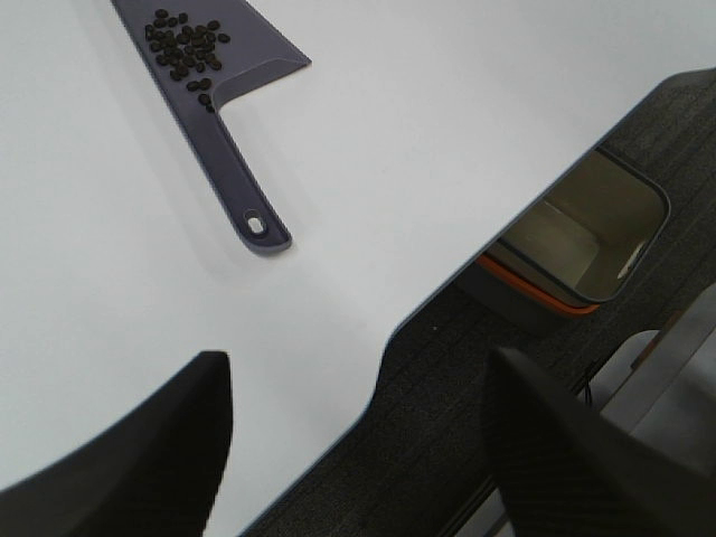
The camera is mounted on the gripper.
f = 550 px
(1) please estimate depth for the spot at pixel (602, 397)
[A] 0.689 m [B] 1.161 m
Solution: [A]
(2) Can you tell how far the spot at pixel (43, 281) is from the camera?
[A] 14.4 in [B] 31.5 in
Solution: [A]
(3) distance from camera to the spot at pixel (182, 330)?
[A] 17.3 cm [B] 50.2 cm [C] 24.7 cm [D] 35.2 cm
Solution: [D]
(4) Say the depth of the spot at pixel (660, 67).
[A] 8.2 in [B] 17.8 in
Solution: [B]
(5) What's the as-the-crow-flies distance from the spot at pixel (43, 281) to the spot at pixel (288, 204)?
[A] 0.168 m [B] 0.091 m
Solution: [A]
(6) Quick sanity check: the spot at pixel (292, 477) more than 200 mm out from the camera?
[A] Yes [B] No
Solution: [A]
